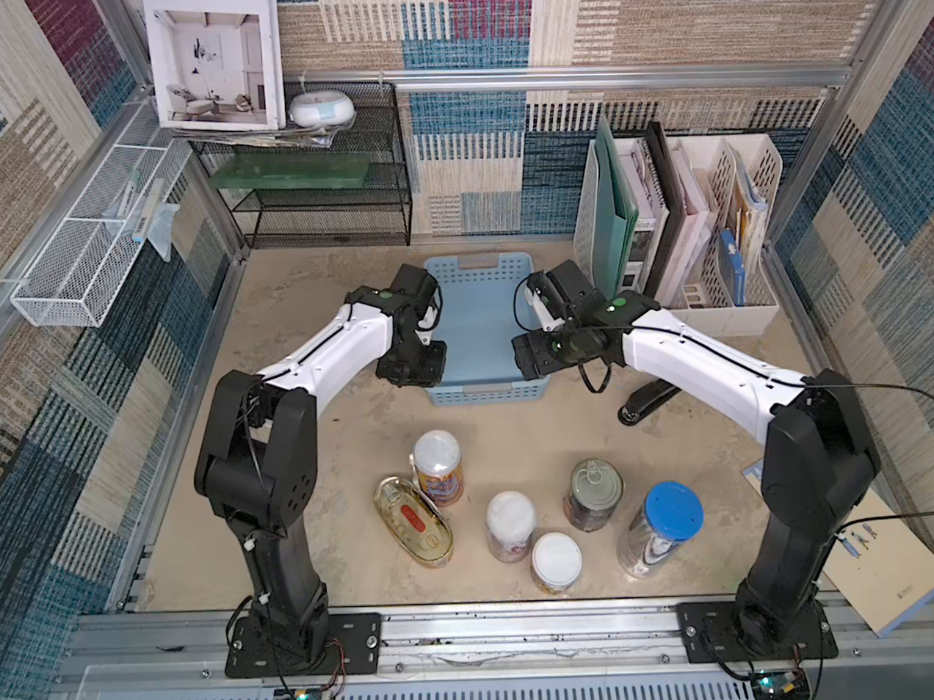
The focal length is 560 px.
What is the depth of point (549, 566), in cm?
74.9
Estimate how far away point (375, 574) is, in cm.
81.1
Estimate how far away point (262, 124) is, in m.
0.830
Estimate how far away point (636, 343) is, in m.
0.606
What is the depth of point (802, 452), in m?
0.471
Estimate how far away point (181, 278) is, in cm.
105.7
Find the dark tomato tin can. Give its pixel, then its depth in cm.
(596, 488), 78.4 cm
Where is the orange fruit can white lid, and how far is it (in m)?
(557, 557), 0.759 m
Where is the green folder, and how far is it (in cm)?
(615, 216), 83.1 cm
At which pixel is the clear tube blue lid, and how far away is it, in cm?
(671, 513), 66.2 cm
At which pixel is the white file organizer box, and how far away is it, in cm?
(693, 216), 83.9 cm
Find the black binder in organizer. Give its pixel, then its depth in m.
(659, 141), 0.939 m
